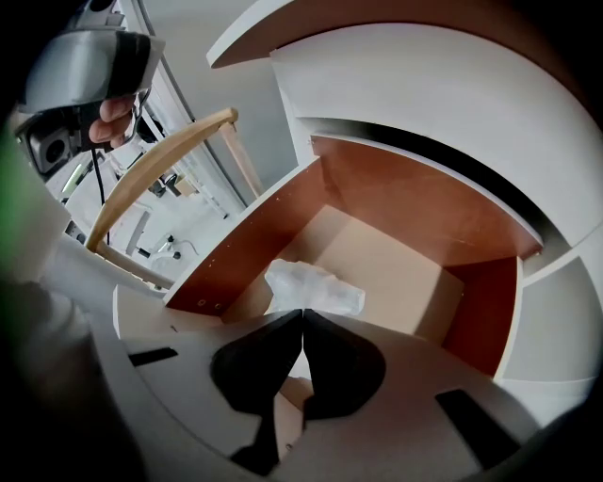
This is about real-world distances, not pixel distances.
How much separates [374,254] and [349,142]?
0.16 m

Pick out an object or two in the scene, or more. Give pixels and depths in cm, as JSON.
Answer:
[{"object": "open drawer", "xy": [396, 272], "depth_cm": 18.0}]

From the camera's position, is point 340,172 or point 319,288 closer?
point 319,288

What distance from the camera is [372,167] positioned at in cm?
14.3

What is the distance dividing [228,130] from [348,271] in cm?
32.0

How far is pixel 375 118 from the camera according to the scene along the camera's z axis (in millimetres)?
86

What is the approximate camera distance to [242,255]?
0.17 m

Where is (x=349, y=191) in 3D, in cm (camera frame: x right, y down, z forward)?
(6.9, -7.3, 20.1)

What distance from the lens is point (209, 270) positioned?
0.14 metres

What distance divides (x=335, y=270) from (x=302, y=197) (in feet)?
0.39

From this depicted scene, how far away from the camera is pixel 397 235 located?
196 millimetres

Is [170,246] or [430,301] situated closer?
[430,301]

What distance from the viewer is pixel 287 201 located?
187 mm

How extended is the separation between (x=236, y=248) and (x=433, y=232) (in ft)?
0.80

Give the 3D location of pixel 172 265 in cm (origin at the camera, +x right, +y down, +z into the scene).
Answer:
(-107.9, 21.4, 93.0)

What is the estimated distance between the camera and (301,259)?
8.67 inches

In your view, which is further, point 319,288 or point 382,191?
point 382,191

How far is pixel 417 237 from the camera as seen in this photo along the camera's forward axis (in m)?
0.17
